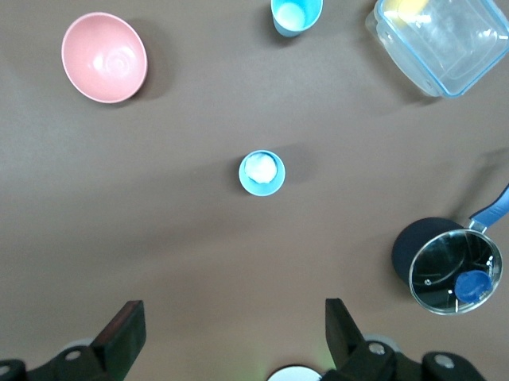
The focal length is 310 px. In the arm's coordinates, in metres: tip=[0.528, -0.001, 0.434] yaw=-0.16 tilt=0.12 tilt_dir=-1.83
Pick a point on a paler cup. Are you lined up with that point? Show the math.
Paler cup: at (262, 171)
Spot straight below the gripper: (250, 172)
Offset right in the image ≈ 0.021 m
Offset up in the image ≈ 0.000 m
Image right, in the arm's axes = (cos(yaw), sin(yaw)) = (cos(-0.16), sin(-0.16)) = (0.987, -0.159)
Image up, in the arm's axes = (-sin(yaw), cos(yaw)) = (0.159, 0.987)
Move = offset right * image right + offset up * image up = 0.021 * (0.987, -0.159) + 0.000 * (0.159, 0.987) = (0.021, -0.003) m
Target = tip + move = (0.528, -0.001) + (0.021, -0.003) = (0.549, -0.004) m
Length of the move = sqrt(0.021^2 + (-0.003)^2) = 0.021 m
Lined up (within 0.02 m)? 0.021 >= 0.02, so no
